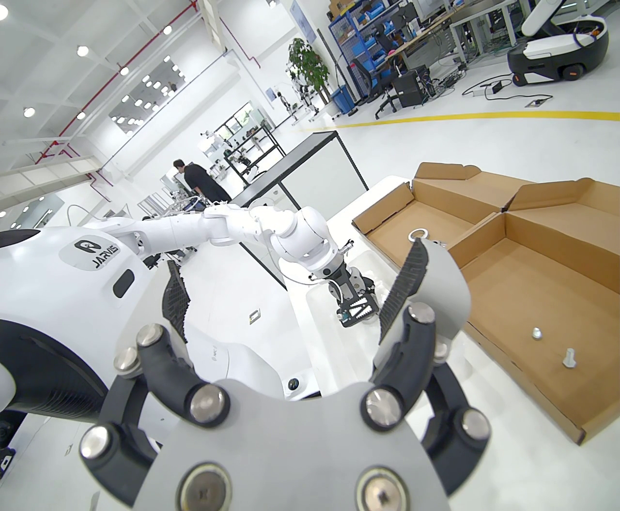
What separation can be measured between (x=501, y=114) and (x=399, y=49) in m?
1.981

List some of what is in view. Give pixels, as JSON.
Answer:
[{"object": "bolt", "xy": [570, 359]}]

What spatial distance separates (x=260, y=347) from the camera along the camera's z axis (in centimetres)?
170.9

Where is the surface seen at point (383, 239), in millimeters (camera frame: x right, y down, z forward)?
(251, -23, 687)

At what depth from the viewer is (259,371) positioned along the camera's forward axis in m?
0.525

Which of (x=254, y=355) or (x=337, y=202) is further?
(x=337, y=202)

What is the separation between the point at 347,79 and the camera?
4206 mm

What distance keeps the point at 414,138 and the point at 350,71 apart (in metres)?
2.386

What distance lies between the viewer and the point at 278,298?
2.020 metres

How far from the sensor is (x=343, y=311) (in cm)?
41.2

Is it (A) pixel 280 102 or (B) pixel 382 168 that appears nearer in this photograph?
(B) pixel 382 168

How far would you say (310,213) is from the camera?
16.99 inches

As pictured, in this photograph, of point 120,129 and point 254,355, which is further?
point 120,129

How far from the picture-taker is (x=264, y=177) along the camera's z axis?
127.7cm

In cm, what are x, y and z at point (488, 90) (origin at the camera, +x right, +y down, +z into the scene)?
(206.6, -169.7, 231.8)

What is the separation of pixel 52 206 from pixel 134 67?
142.41 inches

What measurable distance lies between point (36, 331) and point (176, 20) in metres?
6.614

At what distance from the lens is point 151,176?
571.4 centimetres
